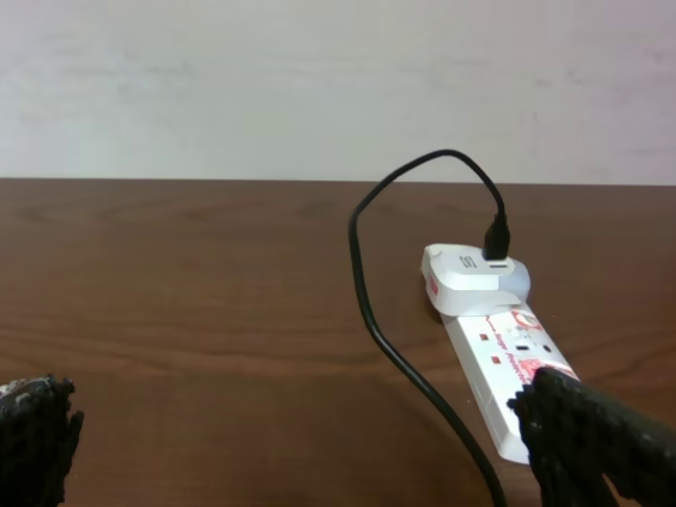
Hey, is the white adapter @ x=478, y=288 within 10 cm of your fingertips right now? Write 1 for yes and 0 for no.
0
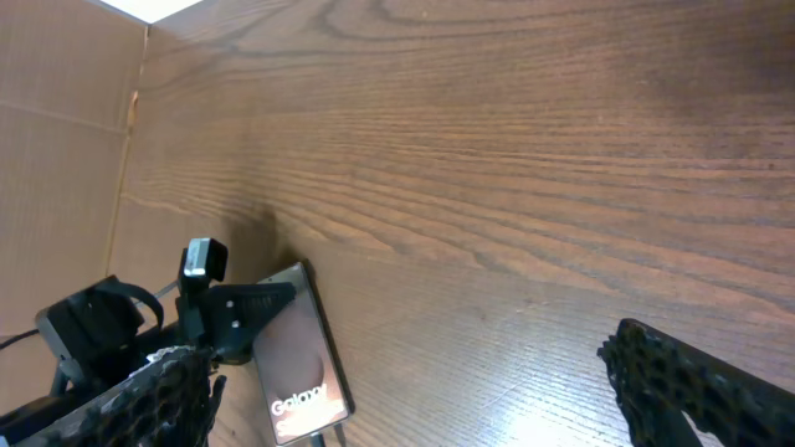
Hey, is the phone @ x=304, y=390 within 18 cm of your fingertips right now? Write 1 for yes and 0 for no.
0
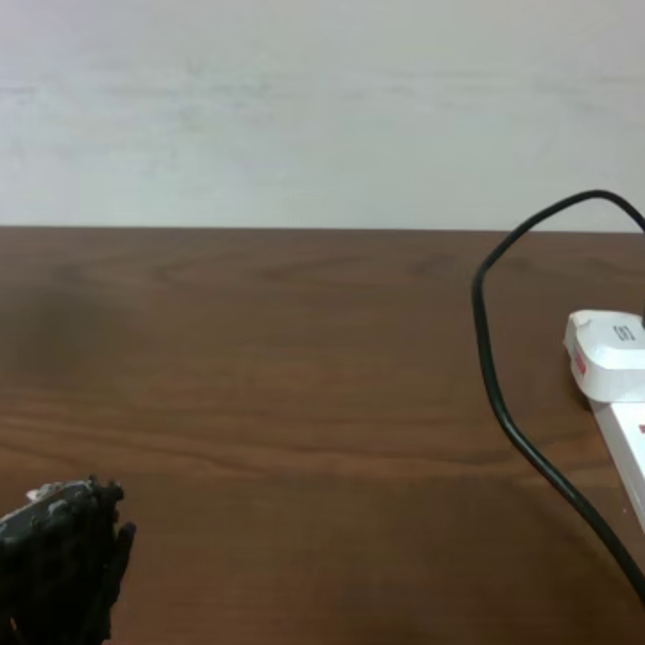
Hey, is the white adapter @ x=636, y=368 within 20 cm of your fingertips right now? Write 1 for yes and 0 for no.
0
